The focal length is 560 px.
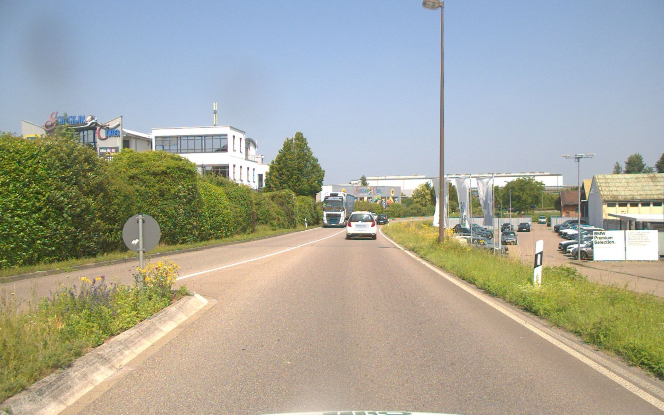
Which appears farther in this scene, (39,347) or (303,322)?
(303,322)

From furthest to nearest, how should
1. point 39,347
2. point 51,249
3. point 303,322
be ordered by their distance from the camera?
point 51,249 > point 303,322 > point 39,347

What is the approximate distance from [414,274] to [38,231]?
1038 centimetres

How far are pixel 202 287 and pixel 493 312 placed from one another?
558 centimetres

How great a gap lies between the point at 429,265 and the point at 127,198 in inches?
440

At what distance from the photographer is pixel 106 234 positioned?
61.9 feet

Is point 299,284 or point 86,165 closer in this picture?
point 299,284

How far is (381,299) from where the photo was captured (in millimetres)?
9607

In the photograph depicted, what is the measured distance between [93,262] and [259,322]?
1133cm

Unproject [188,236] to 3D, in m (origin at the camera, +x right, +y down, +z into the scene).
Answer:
(-6.67, 1.38, 24.99)

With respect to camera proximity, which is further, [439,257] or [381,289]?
[439,257]

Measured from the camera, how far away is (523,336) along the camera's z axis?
6843 mm

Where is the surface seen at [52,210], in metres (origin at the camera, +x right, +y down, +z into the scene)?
(-8.20, 0.18, 16.06)

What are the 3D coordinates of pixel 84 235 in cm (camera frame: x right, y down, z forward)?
(-799, 94, 1763)

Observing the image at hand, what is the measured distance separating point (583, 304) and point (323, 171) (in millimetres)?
61037

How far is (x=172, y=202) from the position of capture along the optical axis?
2341 cm

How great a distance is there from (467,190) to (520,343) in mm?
35699

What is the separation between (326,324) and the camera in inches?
292

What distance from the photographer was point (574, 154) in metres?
41.1

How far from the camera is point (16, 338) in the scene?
5.06 metres

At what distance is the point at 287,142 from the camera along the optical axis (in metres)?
68.7

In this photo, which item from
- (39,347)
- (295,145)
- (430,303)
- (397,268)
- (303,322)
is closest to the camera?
(39,347)

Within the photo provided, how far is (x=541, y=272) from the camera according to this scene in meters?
12.3
